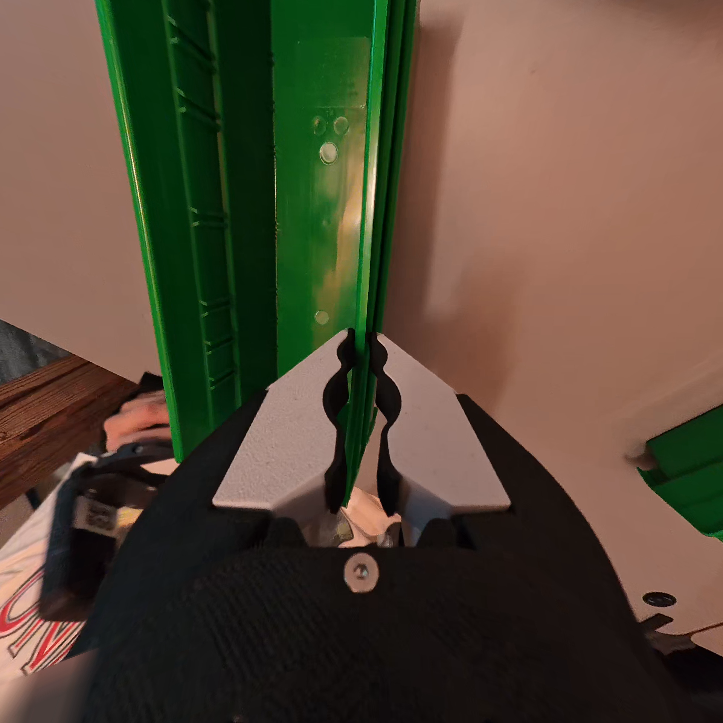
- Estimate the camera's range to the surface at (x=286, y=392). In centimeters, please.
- 9.4 cm
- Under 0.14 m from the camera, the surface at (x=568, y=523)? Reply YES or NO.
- YES
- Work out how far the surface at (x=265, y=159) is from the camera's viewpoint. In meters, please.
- 0.192 m
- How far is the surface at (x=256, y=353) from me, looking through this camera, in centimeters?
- 22.5 cm
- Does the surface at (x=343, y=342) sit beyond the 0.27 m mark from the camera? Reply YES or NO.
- NO
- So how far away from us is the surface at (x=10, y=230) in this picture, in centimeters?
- 38.4 cm
